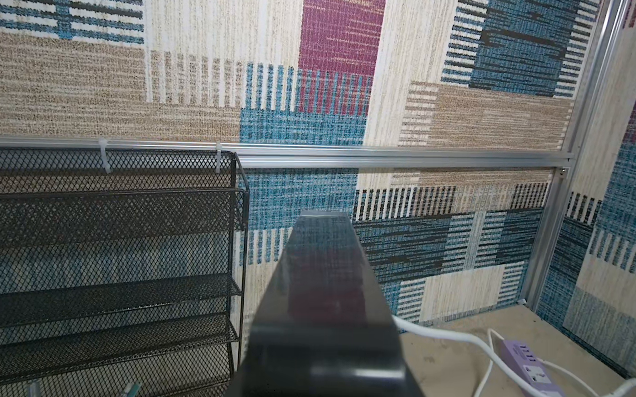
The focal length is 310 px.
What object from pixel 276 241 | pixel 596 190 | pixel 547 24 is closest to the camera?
pixel 276 241

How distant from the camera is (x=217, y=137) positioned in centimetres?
43.1

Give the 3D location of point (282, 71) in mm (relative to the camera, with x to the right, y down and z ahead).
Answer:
(-50, -171, 426)

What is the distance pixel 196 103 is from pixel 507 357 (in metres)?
0.72

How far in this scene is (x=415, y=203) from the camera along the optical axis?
611 mm

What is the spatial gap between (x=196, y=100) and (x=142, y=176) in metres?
0.11

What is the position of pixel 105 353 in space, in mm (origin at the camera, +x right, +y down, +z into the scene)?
(-280, 190, 431)

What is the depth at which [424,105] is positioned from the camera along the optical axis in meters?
0.54

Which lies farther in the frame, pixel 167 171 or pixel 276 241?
pixel 276 241

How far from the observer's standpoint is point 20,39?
1.053 ft

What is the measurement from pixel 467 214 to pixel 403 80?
33.5 cm

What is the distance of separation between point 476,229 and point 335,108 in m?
0.45

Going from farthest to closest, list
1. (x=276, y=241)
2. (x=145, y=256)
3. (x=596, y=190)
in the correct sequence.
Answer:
(x=596, y=190), (x=276, y=241), (x=145, y=256)

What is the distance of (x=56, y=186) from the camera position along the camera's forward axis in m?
0.36

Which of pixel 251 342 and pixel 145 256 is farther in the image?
pixel 145 256

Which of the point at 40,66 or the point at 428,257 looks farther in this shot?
the point at 428,257

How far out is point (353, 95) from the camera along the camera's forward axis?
478 millimetres

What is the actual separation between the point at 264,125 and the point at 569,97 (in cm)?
70.6

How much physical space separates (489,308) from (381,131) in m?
0.57

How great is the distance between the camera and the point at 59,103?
0.35 meters

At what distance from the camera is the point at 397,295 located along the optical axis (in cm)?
67.8

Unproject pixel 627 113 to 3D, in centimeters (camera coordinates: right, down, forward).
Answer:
(65.8, -16.9, 62.5)

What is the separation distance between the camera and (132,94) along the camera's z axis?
1.221 feet
